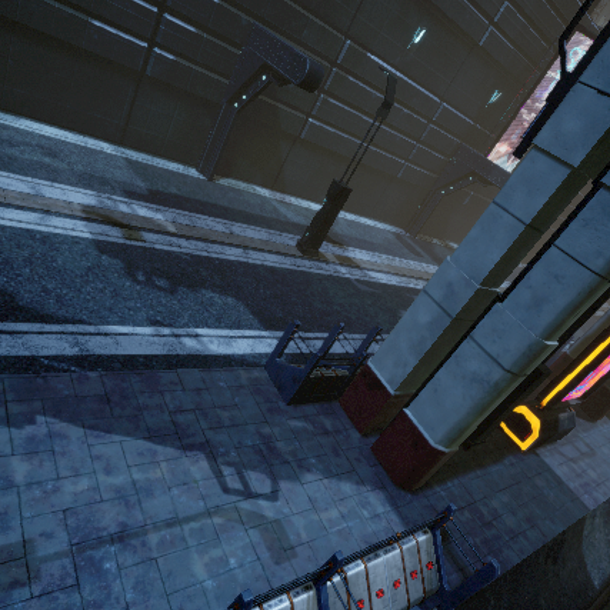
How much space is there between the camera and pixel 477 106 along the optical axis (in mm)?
21332

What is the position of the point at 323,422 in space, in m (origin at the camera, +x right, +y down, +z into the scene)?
(0.35, 2.22, 8.57)

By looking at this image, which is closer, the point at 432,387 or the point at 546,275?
the point at 546,275

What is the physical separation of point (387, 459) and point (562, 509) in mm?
5069

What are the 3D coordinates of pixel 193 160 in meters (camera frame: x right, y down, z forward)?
(-3.91, -5.04, 16.21)

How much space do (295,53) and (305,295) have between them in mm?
6468

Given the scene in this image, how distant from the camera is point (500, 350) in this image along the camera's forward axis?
22.2 feet

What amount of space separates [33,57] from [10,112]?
164 centimetres

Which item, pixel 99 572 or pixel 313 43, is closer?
pixel 99 572

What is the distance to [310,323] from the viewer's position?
37.3 feet

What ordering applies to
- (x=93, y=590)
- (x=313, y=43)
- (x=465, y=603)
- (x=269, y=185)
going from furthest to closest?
1. (x=269, y=185)
2. (x=313, y=43)
3. (x=465, y=603)
4. (x=93, y=590)

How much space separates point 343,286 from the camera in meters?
14.3

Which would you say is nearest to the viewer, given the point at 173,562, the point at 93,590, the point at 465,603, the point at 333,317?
the point at 93,590

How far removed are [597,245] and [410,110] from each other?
15.5 metres

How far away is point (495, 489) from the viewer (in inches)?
373

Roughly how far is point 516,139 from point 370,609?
24.9m

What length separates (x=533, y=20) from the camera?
63.5ft

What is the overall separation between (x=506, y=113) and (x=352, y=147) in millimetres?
9182

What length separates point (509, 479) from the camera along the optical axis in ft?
33.0

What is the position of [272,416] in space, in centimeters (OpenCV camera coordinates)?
(-58, 198, 803)

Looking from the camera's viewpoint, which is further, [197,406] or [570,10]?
[570,10]

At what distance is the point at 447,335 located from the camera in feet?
25.2

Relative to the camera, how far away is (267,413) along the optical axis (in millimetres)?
8039
